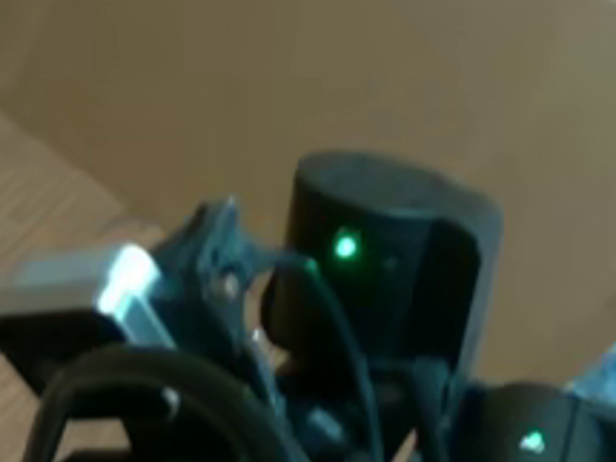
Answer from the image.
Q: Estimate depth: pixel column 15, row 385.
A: 0.663 metres from the camera.
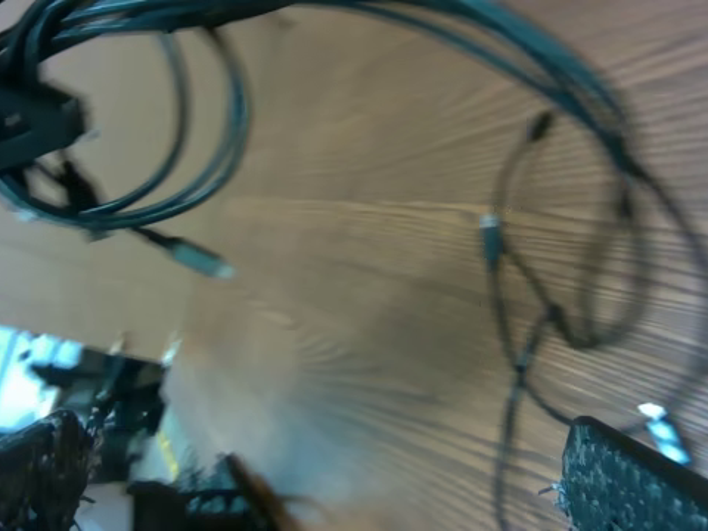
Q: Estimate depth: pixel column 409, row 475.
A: 0.390 metres from the camera.
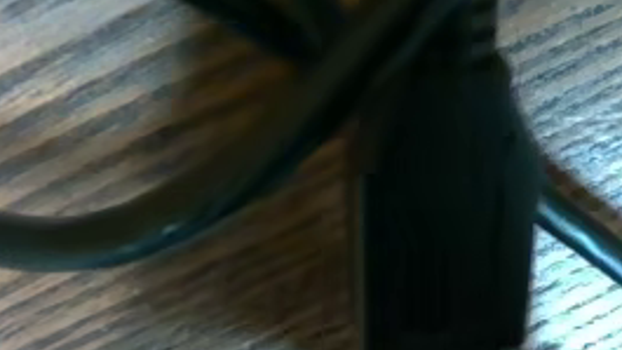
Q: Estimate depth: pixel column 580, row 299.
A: 0.098 metres from the camera.
